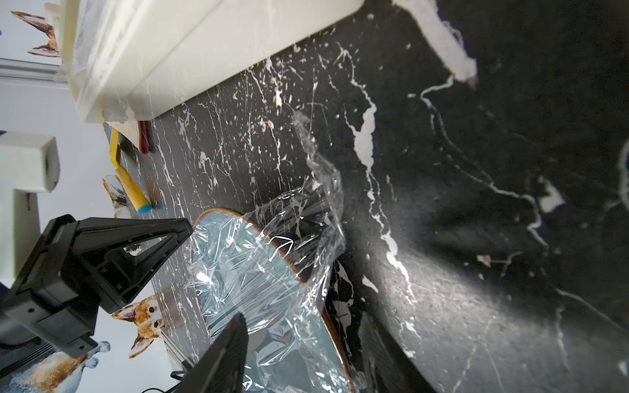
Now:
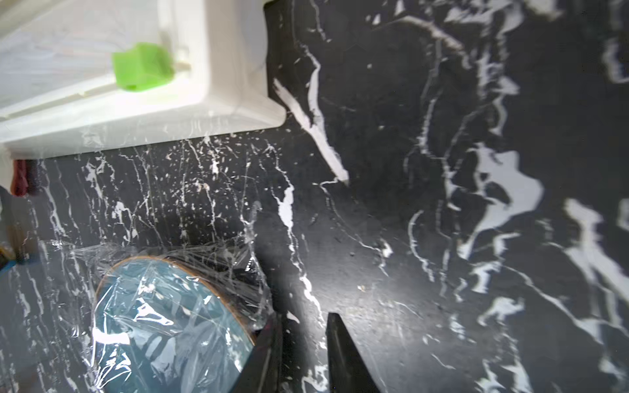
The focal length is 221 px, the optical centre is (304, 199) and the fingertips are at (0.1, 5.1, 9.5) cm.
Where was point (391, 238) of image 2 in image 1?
[567, 177]
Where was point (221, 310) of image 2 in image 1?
[285, 268]
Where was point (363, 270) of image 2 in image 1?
[491, 231]
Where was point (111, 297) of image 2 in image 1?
[203, 244]
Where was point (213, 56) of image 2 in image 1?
out of view
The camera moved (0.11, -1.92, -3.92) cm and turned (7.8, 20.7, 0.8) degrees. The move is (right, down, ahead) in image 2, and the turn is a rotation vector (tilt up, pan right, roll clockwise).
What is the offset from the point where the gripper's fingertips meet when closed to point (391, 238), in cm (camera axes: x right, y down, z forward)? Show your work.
Match in image 1: (567, 177)
Lens distortion: small
Corrected for the turn = (567, 177) rotated by (-7.8, -20.7, -0.8) degrees = (427, 207)
Disparity in x = 427 - 391 = 36 px
Pixels from centre = 427 - 304 = 123 px
Depth = (focal length · move right - pixels from centre · move ahead) / disparity = (221 · 0.11 - 123 · (-3.92)) / 36 = (24.31 - (-482.16)) / 36 = 506.47 / 36 = 14.1 cm
Right of the camera = (x - centre x) · depth / focal length = (391 - 304) · 14.1 / 221 = 5.6 cm
Down from the camera = (y - centre y) · depth / focal length = (238 - 199) · 14.1 / 221 = 2.5 cm
Offset = (right, down, depth) - fingertips = (5.6, 2.5, 14.1) - (0.1, 5.1, 9.5) = (5.5, -2.6, 4.6) cm
Between the fingers? no
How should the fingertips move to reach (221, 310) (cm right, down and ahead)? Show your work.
Match in image 1: (285, 268)
Lens distortion: small
Corrected for the turn = (285, 268) rotated by (-7.8, -20.7, -0.8) degrees = (195, 314)
Disparity in x = 195 - 221 = -26 px
Pixels from centre = 195 - 304 = -109 px
Depth = (focal length · move right - pixels from centre · move ahead) / disparity = (221 · 0.11 - (-109) · (-3.92)) / (-26) = (24.31 - 427.28) / (-26) = -402.97 / (-26) = 15.5 cm
Right of the camera ≈ -5.9 cm
Down from the camera ≈ 7.3 cm
Offset = (right, down, depth) - fingertips = (-5.9, 7.3, 15.5) - (0.1, 5.1, 9.5) = (-6.0, 2.2, 6.0) cm
Between the fingers? no
